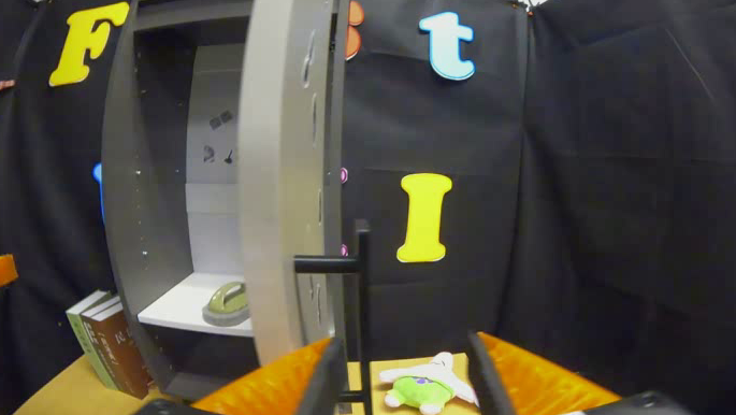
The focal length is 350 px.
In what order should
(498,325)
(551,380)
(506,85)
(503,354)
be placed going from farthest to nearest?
(498,325)
(506,85)
(503,354)
(551,380)

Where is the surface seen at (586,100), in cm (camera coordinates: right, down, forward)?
(60.0, -32.9, 77.2)

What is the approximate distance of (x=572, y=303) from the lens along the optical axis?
855 millimetres

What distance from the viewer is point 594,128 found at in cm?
75.2

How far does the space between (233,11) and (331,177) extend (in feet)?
1.166

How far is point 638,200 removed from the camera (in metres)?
0.622

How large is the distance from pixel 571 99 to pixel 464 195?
476mm

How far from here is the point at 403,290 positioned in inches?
41.61

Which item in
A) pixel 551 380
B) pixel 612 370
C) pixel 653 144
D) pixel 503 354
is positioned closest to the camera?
pixel 551 380

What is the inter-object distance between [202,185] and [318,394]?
2.367 ft

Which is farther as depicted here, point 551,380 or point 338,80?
point 338,80

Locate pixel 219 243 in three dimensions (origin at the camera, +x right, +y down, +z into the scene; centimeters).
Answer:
(-34.4, 9.8, 74.5)

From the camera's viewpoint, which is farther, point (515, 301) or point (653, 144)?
point (515, 301)

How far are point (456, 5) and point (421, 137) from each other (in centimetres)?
53.9

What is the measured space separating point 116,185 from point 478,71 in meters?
1.044

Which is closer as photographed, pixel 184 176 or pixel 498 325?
pixel 184 176

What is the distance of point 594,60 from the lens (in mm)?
710

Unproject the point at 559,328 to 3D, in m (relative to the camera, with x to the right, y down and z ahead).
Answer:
(0.583, 0.444, 0.899)

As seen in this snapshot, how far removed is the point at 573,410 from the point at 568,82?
3.438 ft

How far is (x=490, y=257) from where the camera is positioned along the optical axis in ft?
3.662

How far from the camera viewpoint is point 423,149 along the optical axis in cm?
99.7

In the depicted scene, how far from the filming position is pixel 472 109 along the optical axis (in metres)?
1.007

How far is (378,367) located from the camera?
0.913m
